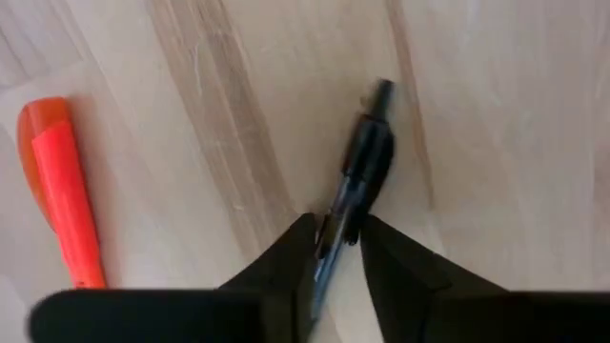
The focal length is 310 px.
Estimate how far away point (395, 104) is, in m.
0.083
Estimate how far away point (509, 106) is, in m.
0.082
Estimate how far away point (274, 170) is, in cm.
9.7
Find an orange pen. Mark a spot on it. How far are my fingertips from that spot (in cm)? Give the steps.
Where the fingertips would meet: pixel (336, 225), depth ~ 10.9 cm
Orange pen: pixel (45, 136), depth ~ 9.6 cm
Forward = object depth - fingertip depth = 9.6 - 10.9 = -1.3 cm
Right of the fingertips ~ -9.3 cm
Down from the fingertips ~ -3.0 cm
Total distance = sqrt(forward**2 + right**2 + down**2) = sqrt((-1.3)**2 + (-9.3)**2 + (-3.0)**2) = 9.9 cm
